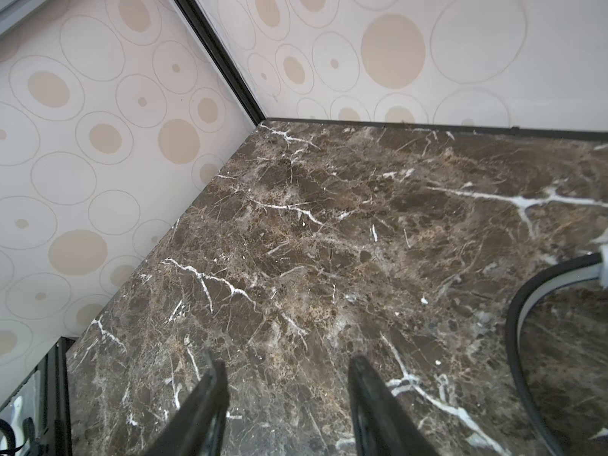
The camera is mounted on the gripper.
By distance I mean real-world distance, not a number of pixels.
how far between the point at 173,306 and the point at 320,334
A rough figure will do. Write numbers in words.
=> Two hundred ninety-eight millimetres.
Report the depth value at the point at 63,269. A rough figure will do. Write numbers in words.
=> Five hundred forty-six millimetres.
Check whether the distance from the camera to the point at 291,269 is below 600 millimetres. Return a boolean.
=> True
From the camera, how far is the point at 129,387? A rough figure will do. Write numbers in words.
=> Four hundred three millimetres.
Camera-to-point at 320,334 range? A rough figure will do. Write numbers in words.
=> Three hundred thirteen millimetres.
